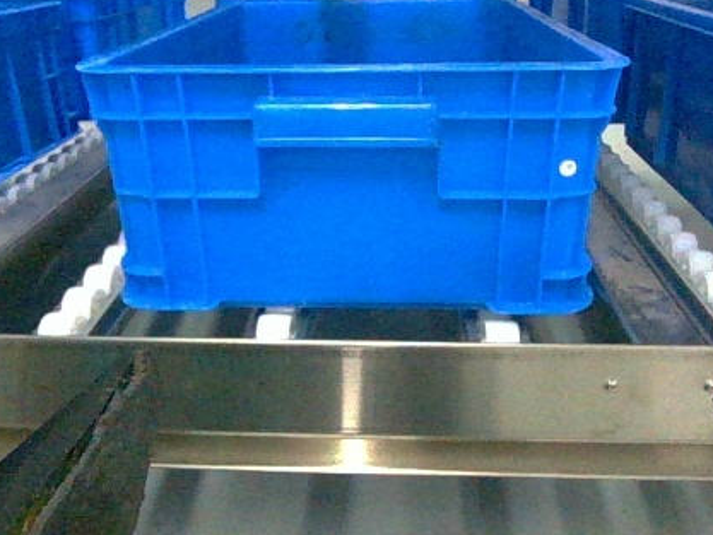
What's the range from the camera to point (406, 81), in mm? 374
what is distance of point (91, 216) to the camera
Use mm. 644
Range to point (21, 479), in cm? 7.5
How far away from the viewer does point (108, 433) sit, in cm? 8.3
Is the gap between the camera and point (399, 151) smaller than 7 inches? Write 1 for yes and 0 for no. 0
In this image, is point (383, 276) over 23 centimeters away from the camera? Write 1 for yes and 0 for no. 1
